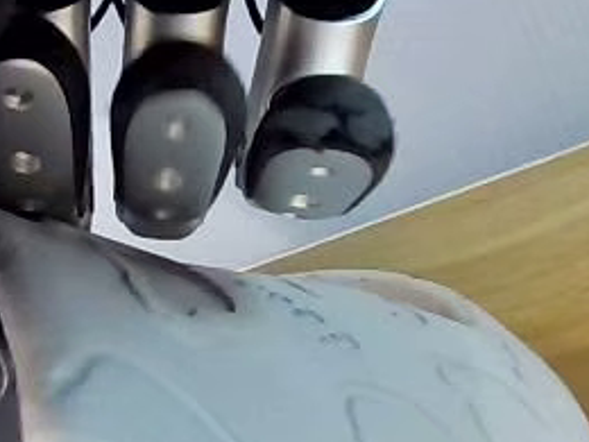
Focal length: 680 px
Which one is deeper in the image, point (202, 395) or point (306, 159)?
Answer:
point (306, 159)
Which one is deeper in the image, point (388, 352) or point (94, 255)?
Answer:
point (388, 352)
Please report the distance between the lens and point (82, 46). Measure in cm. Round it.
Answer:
10 cm
